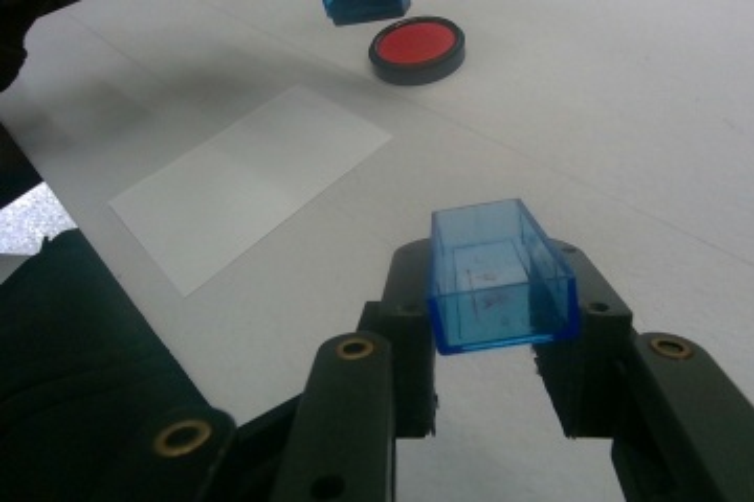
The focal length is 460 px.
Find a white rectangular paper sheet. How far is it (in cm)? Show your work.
Position in the image: (197, 212)
Opposite edges: (148, 249), (334, 104)
Apparent span = √((334 - 148)² + (249 - 104)²) = 236 px
True span ≈ 14.6 cm
Distance from the camera = focal length · true span / apparent span = 460 · 14.6 / 236 = 28.5 cm
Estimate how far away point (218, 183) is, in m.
0.279
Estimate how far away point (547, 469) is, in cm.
16.3
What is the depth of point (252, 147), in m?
0.295
